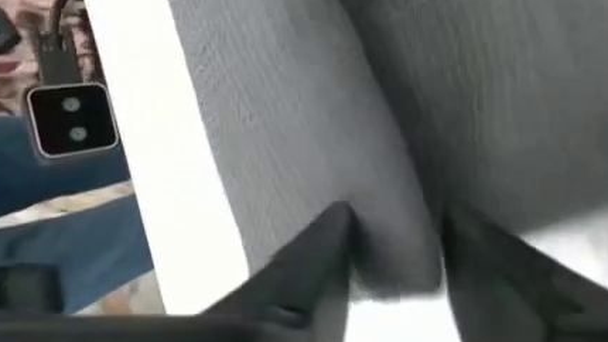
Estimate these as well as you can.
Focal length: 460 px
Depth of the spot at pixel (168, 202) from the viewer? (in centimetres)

26.4cm from the camera.

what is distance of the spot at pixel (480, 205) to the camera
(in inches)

It's roughly 4.4in from the lens.

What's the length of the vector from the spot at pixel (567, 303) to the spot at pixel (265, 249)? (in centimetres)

About 9.5cm apart.

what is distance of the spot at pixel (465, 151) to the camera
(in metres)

Somewhere near 0.111m.

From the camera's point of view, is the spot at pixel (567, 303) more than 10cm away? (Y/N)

N

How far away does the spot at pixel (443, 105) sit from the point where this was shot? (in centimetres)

Approximately 11.1cm.

